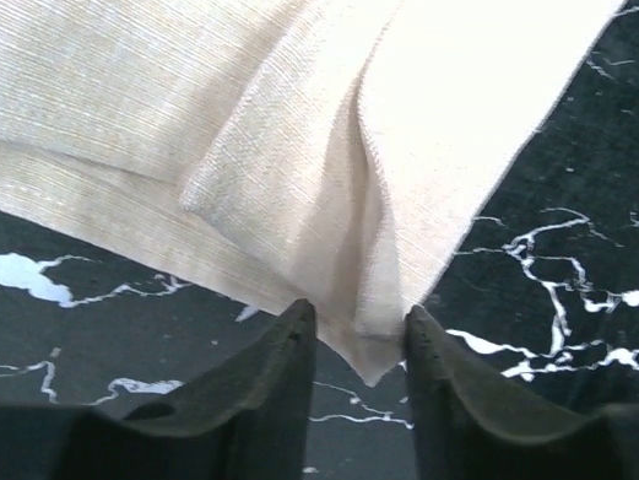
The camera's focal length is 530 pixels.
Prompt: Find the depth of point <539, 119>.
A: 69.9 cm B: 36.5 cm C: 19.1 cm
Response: C

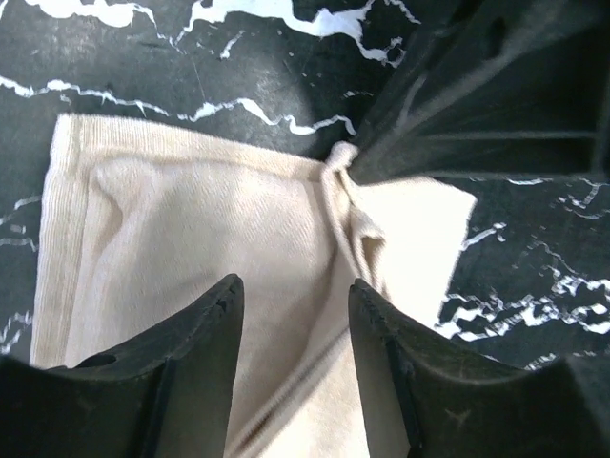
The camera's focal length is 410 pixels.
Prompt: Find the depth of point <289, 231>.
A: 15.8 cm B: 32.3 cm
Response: A

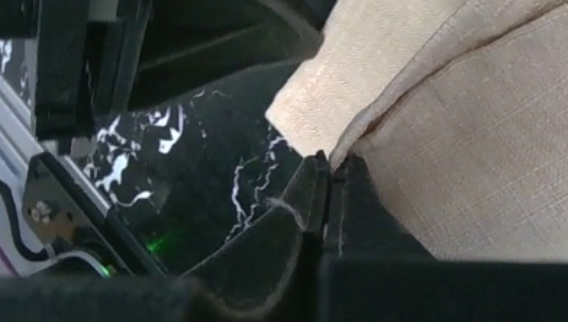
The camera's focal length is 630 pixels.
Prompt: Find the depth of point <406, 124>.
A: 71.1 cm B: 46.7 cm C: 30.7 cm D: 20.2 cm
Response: D

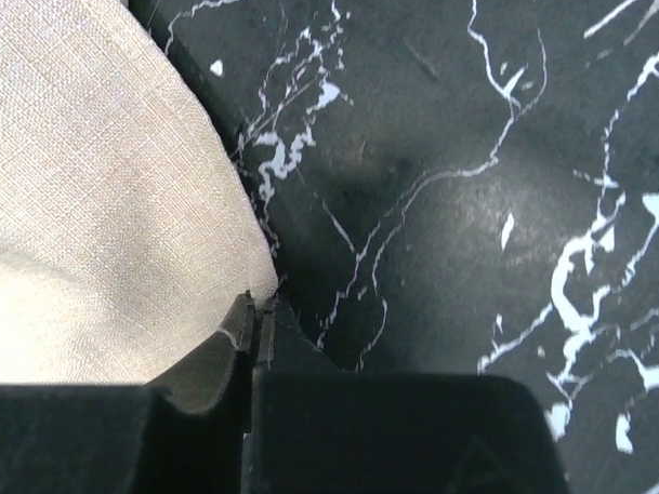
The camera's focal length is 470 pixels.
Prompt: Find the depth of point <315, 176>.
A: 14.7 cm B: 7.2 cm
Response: A

